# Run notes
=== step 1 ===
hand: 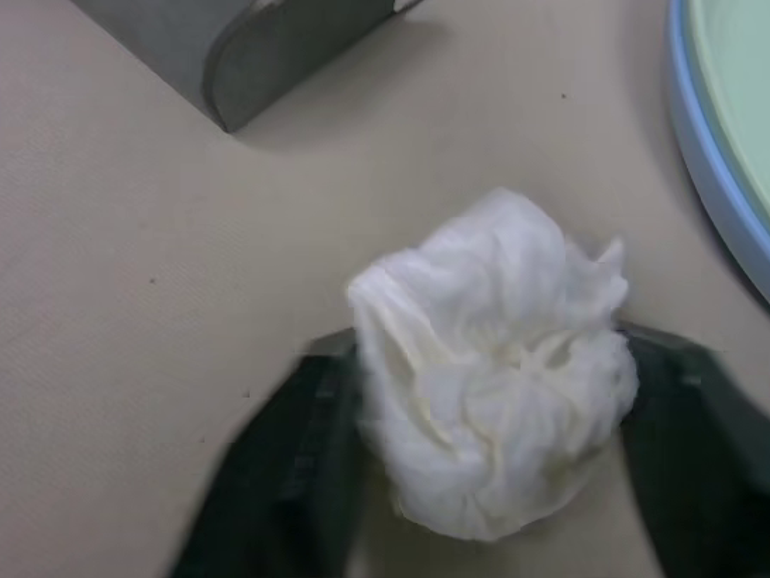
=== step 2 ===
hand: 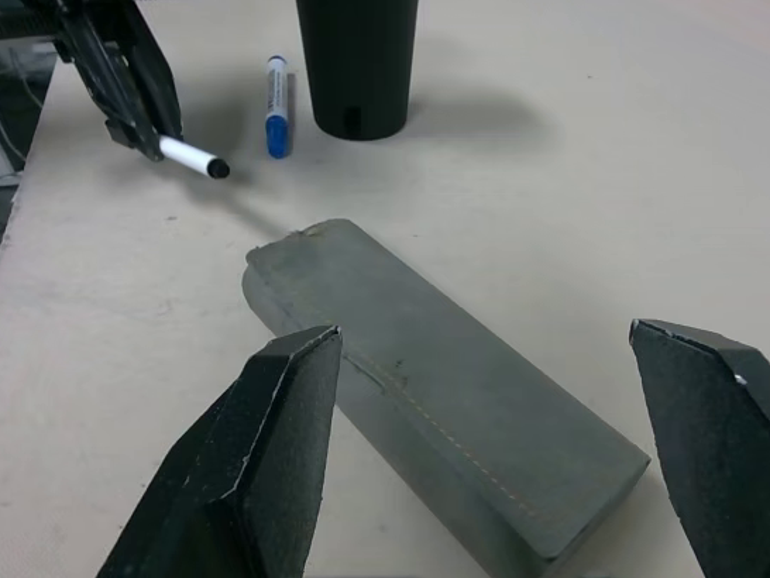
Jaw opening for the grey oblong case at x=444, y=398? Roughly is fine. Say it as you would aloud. six centimetres
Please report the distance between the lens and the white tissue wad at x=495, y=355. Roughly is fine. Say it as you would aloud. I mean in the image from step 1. eight centimetres
